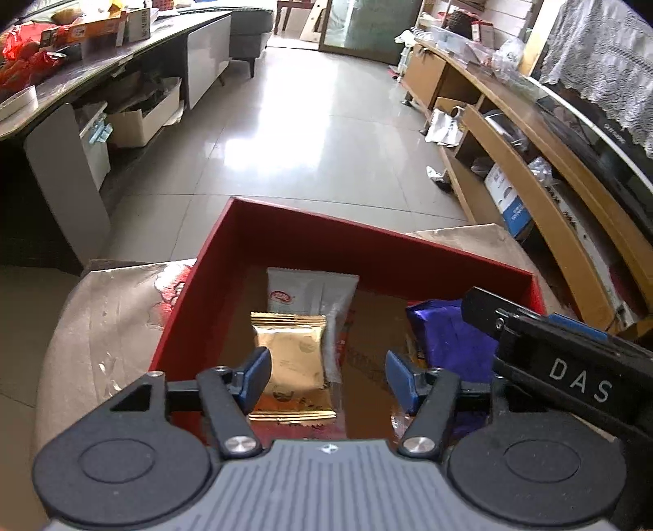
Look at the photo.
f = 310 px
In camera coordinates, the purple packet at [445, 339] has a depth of 19 cm.
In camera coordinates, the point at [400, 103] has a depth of 135 cm.
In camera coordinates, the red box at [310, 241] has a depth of 24 cm.
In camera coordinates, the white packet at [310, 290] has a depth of 23 cm.
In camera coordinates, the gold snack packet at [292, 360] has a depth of 18 cm.
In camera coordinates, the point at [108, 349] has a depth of 20 cm.
